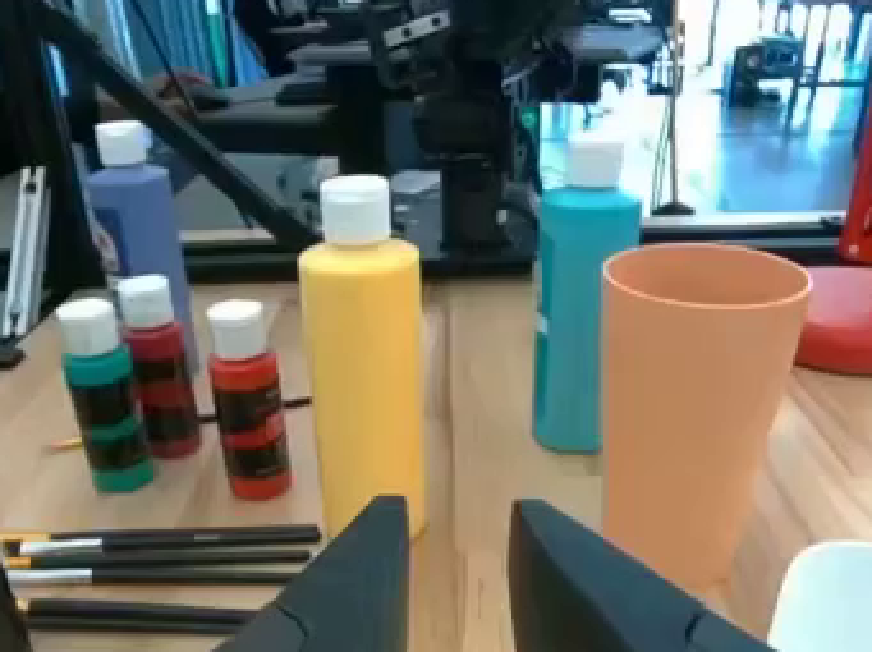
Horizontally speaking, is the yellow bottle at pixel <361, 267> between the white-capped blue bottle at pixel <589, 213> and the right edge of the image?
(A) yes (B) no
B
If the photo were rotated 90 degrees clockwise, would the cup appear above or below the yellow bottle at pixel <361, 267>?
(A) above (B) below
B
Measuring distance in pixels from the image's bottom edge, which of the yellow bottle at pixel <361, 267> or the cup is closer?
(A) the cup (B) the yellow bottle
A
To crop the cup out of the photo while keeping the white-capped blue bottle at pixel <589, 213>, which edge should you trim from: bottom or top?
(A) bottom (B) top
A
